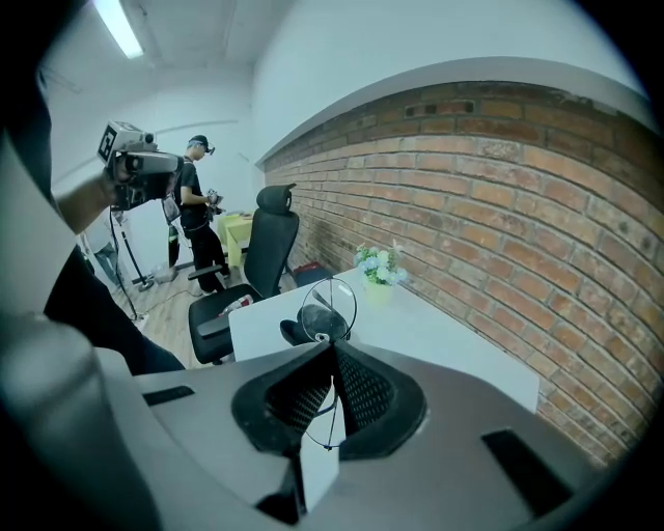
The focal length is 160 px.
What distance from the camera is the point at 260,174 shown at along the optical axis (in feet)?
6.995

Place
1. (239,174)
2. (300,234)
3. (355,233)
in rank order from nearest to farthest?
1. (355,233)
2. (300,234)
3. (239,174)

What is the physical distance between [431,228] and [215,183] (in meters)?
2.719

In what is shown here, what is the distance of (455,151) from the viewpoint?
1.024ft

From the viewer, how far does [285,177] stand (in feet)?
4.592

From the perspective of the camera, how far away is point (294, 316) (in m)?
0.453

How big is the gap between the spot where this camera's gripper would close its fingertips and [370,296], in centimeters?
42.5

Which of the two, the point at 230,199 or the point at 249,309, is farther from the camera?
the point at 230,199

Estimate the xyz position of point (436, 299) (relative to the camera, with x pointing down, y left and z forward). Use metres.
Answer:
(0.119, -0.362, 0.490)

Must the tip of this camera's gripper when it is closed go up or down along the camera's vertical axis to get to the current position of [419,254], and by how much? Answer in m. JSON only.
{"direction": "up", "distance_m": 0.091}

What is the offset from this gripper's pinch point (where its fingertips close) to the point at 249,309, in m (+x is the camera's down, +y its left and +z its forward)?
(0.091, 0.267, 0.361)

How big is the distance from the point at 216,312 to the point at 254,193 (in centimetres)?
208.8

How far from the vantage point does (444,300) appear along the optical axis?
0.463 m

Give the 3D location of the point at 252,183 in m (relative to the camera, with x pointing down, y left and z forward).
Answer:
(-1.286, 1.258, 2.125)

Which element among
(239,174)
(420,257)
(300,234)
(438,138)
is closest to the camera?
(438,138)

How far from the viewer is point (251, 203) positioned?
7.402 feet

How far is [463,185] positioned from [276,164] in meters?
1.853

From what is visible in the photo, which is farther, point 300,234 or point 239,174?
point 239,174

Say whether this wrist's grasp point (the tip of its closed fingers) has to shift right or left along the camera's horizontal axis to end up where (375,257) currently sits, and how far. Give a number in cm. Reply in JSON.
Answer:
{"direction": "right", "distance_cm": 12.6}

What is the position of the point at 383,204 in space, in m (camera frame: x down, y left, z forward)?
(-0.242, -0.199, 0.586)

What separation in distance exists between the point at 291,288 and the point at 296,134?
4.911 feet

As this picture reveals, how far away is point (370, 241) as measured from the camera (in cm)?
69.5

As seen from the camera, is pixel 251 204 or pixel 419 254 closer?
pixel 419 254

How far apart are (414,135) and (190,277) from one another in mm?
1337

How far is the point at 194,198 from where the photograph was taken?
103.8 centimetres

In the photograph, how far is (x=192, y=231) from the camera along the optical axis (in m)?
1.146

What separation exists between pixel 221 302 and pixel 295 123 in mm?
1166
